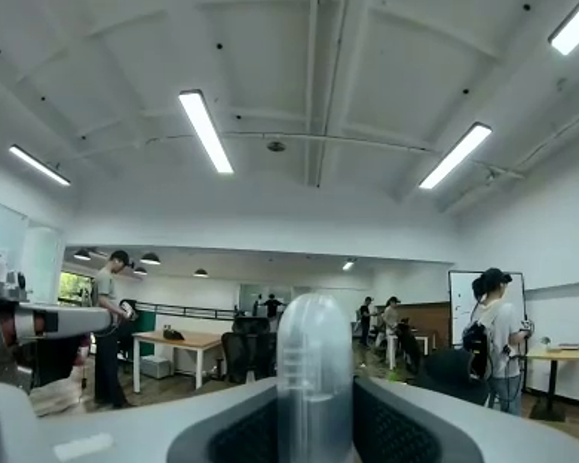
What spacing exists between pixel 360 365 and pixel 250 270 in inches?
141.55

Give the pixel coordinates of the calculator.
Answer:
(312, 410)

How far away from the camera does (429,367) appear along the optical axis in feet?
3.068

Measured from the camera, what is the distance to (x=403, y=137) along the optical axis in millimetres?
2637

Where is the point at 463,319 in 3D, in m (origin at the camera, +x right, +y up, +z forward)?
(1.964, -0.955, 1.929)

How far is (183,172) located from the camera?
416.7 cm

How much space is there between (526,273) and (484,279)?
5.782ft

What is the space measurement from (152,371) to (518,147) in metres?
5.887

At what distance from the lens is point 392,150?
115.07 inches

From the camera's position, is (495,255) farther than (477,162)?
Yes

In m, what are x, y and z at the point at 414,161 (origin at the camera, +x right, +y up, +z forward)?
(1.814, 1.117, 3.013)

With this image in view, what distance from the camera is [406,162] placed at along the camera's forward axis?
3.096 meters

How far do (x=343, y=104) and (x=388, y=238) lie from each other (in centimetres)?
225.2

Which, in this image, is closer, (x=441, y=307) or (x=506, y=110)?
(x=506, y=110)

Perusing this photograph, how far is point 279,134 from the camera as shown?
230.9 cm

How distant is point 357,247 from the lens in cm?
355.4

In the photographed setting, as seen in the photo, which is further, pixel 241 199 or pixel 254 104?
pixel 241 199

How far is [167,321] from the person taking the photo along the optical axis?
3286 millimetres
